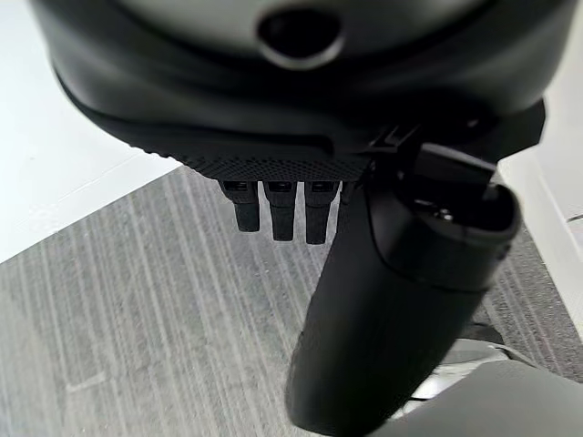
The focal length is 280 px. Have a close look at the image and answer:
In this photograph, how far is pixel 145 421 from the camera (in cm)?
56.9

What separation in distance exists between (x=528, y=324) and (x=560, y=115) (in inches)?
11.64

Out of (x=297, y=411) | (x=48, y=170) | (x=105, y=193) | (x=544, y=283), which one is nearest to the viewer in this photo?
(x=297, y=411)

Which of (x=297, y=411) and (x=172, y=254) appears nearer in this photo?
(x=297, y=411)

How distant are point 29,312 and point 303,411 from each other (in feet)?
3.031

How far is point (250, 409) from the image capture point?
1.686ft

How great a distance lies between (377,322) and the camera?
0.202ft

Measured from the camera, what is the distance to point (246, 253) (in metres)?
0.548

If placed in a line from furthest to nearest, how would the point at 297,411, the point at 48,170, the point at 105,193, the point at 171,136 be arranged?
the point at 105,193 → the point at 48,170 → the point at 297,411 → the point at 171,136

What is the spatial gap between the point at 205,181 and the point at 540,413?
0.600 metres

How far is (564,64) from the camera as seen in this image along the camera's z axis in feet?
0.885

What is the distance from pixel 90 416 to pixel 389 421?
0.795 meters

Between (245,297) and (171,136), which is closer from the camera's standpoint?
(171,136)

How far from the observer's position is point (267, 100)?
0.053 meters

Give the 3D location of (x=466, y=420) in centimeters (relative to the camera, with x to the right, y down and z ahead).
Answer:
(5.2, 6.1, 8.9)

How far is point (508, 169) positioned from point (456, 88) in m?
0.484

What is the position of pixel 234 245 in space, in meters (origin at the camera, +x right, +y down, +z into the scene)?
(-0.141, 0.032, 0.558)

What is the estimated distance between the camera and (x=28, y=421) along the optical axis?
65.2 cm

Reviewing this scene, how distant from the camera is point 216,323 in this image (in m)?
0.552

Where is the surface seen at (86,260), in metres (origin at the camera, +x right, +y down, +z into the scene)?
(-0.516, 0.074, 0.658)

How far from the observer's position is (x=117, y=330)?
0.613m

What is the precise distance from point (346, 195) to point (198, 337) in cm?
56.9

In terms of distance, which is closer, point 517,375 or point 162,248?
point 517,375
